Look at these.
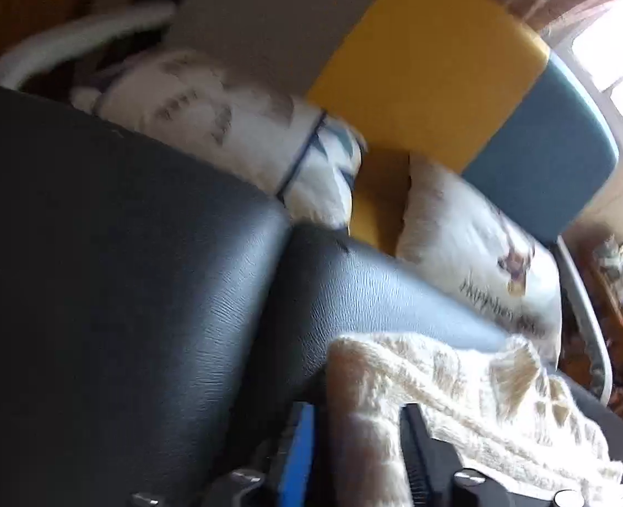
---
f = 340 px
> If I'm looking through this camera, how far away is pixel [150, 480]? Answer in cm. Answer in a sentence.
Seen from the camera, pixel [150, 480] lies at a depth of 10cm.
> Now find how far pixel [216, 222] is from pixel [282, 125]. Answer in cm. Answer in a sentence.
Pixel [282, 125] and pixel [216, 222] are 32cm apart.
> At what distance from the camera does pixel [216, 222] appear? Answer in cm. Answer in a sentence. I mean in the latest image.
In camera coordinates, pixel [216, 222] has a depth of 21cm.
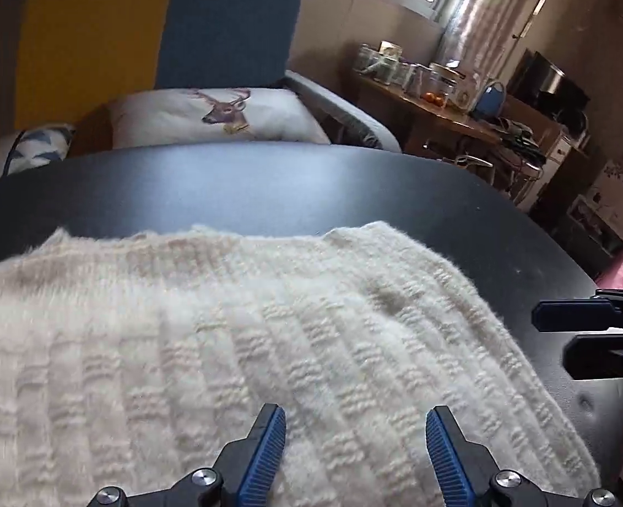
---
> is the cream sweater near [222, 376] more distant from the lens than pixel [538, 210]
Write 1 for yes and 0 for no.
0
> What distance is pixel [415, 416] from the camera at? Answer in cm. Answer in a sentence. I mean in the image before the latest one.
The camera depth at pixel [415, 416] is 10cm.
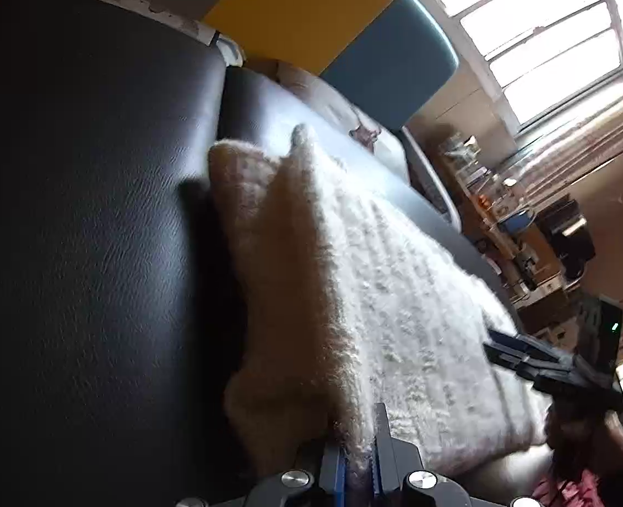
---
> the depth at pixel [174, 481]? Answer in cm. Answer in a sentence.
In camera coordinates, pixel [174, 481] has a depth of 10cm.
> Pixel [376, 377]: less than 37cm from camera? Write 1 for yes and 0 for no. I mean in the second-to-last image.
1
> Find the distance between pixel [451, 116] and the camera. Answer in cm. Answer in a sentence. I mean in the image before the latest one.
The image puts pixel [451, 116] at a depth of 108cm.
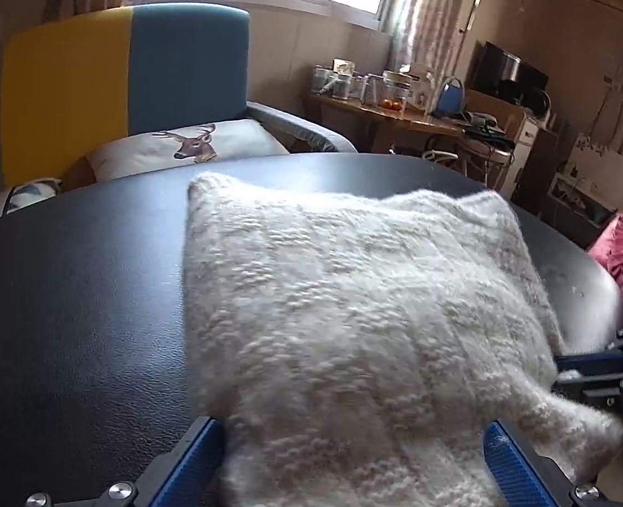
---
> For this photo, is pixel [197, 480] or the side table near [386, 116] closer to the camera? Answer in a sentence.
Depth-wise, of pixel [197, 480] and the side table near [386, 116], the nearer is pixel [197, 480].
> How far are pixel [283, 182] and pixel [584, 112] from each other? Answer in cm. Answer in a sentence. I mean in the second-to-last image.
A straight line from pixel [283, 182] to pixel [584, 112] would be 201cm long.
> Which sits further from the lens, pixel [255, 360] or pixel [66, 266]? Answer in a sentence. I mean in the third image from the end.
Of pixel [66, 266] and pixel [255, 360], the camera is farther from pixel [66, 266].
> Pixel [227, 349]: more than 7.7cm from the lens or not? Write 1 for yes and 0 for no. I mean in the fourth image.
1
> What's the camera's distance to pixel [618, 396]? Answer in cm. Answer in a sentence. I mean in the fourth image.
The distance from the camera to pixel [618, 396] comes out to 11cm.
